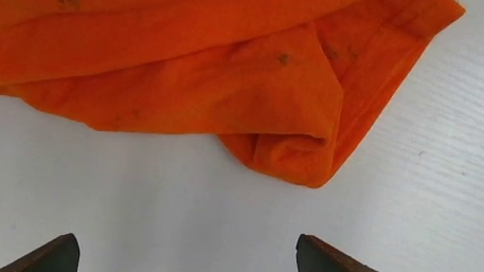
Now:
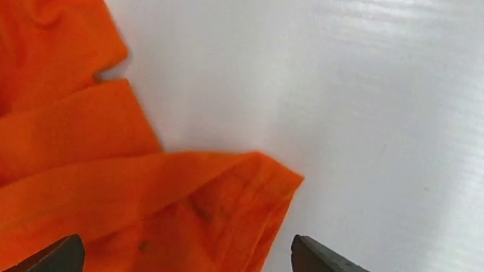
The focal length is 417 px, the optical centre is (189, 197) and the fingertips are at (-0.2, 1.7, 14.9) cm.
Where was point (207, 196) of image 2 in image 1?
[337, 29]
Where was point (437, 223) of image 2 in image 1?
out of view
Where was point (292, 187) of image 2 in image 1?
[443, 25]
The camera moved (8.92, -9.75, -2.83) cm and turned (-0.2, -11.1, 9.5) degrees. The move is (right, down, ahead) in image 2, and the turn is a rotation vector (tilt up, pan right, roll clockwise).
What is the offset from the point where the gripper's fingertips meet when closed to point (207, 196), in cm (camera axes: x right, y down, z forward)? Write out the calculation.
Match in image 1: (337, 29)
Lens distortion: small
With the camera's turn undone = (337, 29) rotated by (0.2, 11.1, -9.5) degrees = (402, -19)
Shift in y = -19 - 196 = -215 px
Pixels from centre = -19 - 197 = -216 px
Depth = (focal length * move down - pixels from centre * move ahead) / shift = (417 * (-9.75) - (-216) * (-2.83)) / (-215) = (-4065.75 - 611.28) / (-215) = -4677.03 / (-215) = 21.8 cm
Right of the camera = (x - centre x) * depth / focal length = (207 - 189) * 21.8 / 417 = 0.9 cm
Down from the camera = (y - centre y) * depth / focal length = (196 - 197) * 21.8 / 417 = -0.1 cm
Offset = (right, down, depth) - fingertips = (0.9, -0.1, 21.8) - (-0.2, 1.7, 14.9) = (1.1, -1.8, 6.9) cm
Between the fingers? no
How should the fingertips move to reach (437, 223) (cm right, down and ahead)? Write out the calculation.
Match in image 1: out of view, so can't triangulate
Depth by eye ≈ 18.8 cm
Right of the camera = (x - centre x) * depth / focal length = (437 - 189) * 18.8 / 417 = 11.2 cm
Down from the camera = (y - centre y) * depth / focal length = (223 - 197) * 18.8 / 417 = 1.2 cm
Offset = (right, down, depth) - fingertips = (11.2, 1.2, 18.8) - (-0.2, 1.7, 14.9) = (11.4, -0.5, 3.9) cm
Between the fingers? no
